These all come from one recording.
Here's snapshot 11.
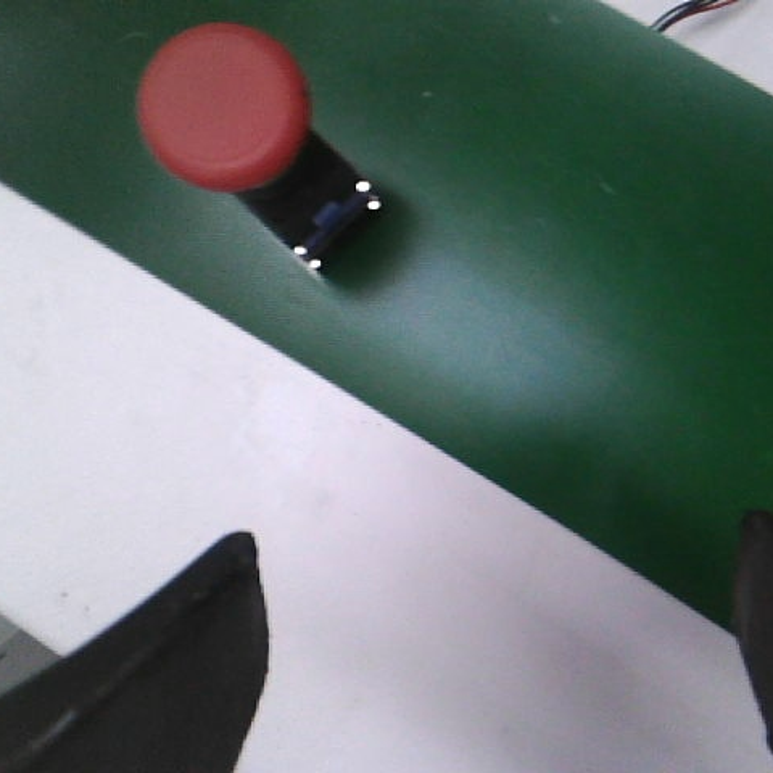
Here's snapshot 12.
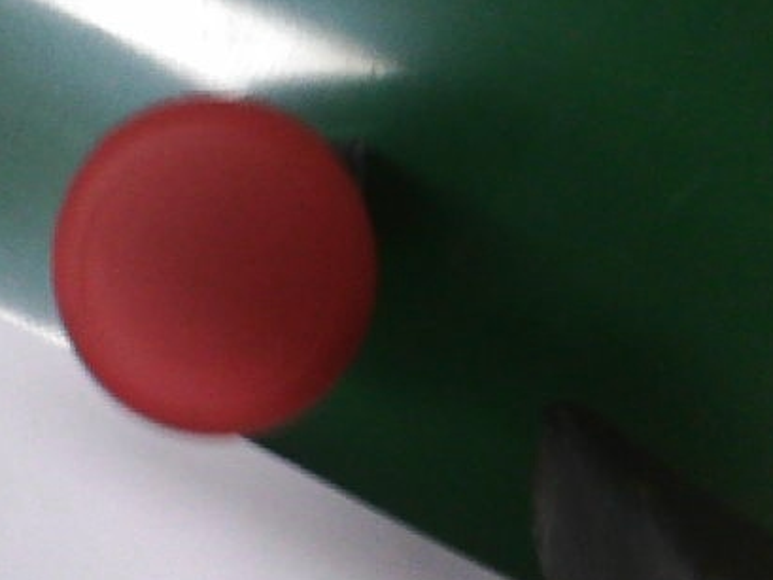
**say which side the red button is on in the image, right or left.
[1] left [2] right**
[1] left

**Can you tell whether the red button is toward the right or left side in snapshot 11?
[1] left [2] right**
[1] left

